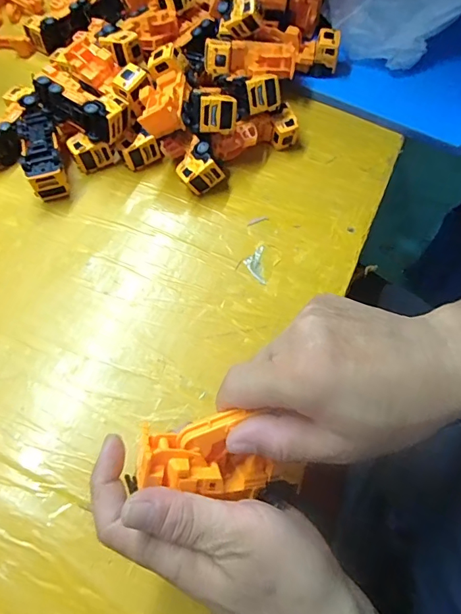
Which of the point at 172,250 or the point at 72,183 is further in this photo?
the point at 72,183

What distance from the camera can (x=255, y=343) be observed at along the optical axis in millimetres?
390

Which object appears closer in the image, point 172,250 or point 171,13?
point 172,250

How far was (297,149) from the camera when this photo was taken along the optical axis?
0.50 m

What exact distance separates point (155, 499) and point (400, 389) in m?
0.13

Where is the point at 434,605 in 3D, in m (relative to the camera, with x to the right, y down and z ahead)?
(0.138, 0.201, 0.316)

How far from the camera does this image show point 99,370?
1.237 ft

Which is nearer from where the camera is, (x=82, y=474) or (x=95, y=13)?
(x=82, y=474)

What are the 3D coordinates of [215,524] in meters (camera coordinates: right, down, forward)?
(-0.008, 0.107, 0.223)

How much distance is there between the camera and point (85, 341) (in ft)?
1.27

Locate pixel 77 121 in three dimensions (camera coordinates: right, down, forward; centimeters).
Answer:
(-16.0, -19.4, 43.6)

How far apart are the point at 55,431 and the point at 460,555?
11.91 inches

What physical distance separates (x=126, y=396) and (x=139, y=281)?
108mm

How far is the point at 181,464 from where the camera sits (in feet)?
0.79

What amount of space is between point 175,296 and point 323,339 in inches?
8.18

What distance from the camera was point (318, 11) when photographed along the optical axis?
21.50 inches

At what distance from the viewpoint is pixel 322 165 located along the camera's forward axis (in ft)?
1.61

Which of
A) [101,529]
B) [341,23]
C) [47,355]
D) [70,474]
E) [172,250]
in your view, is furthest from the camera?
[341,23]

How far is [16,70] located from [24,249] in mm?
302

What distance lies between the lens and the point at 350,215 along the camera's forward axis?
0.46m

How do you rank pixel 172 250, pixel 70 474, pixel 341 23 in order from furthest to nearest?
pixel 341 23 > pixel 172 250 > pixel 70 474

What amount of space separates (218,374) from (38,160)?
283mm

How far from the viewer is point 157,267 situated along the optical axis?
1.384ft
